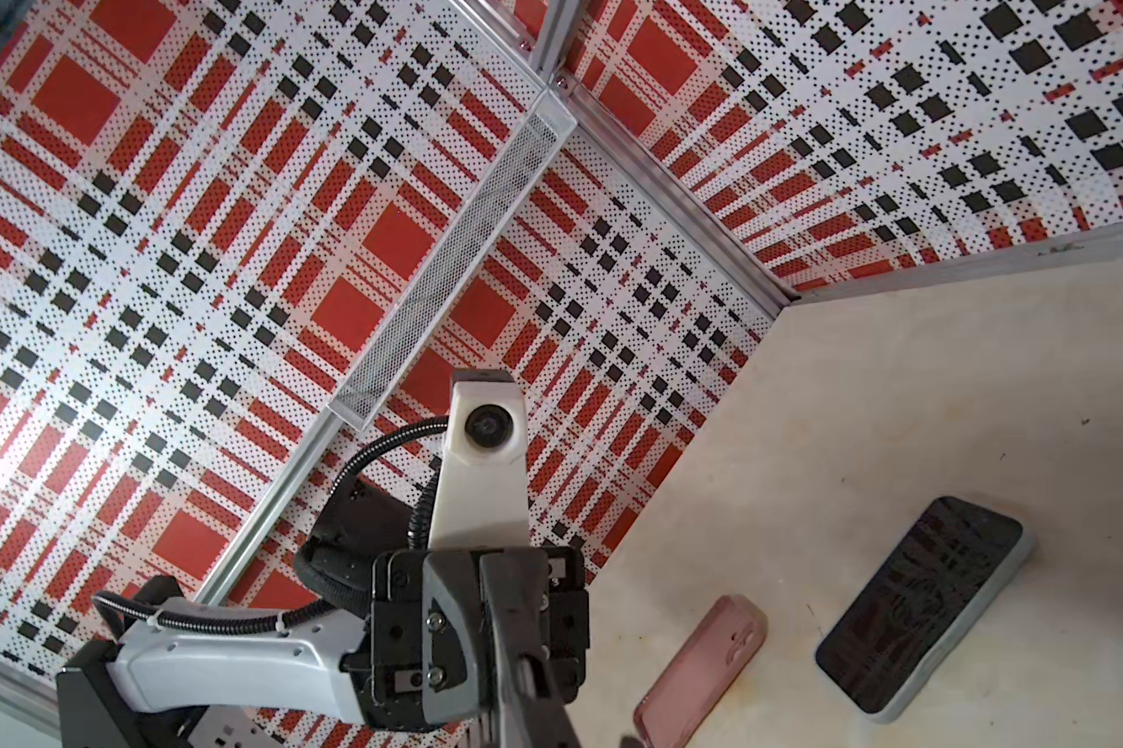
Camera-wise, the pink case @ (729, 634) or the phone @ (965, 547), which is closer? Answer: the phone
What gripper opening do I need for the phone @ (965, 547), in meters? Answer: 0.067 meters
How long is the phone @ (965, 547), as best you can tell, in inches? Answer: 5.7 inches
